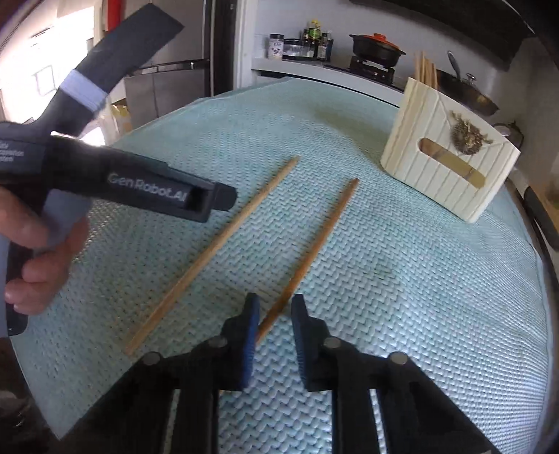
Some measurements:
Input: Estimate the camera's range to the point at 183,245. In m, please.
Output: 0.149
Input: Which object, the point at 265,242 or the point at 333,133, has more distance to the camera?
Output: point at 333,133
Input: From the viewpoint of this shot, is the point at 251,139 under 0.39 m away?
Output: yes
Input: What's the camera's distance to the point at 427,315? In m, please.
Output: 0.126
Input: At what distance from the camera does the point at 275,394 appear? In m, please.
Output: 0.089
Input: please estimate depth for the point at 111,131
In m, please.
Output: 1.703
